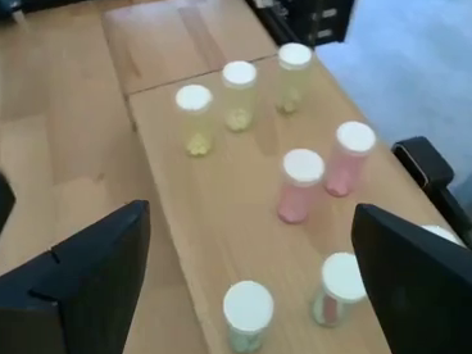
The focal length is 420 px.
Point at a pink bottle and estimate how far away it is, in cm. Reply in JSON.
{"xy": [355, 143], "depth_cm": 28.1}
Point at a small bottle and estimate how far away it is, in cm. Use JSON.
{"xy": [304, 167], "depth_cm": 26.9}
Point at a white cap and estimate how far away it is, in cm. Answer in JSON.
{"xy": [246, 300], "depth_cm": 21.8}
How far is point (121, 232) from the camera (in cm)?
8.5
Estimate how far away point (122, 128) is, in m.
0.439
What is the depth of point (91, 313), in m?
0.071
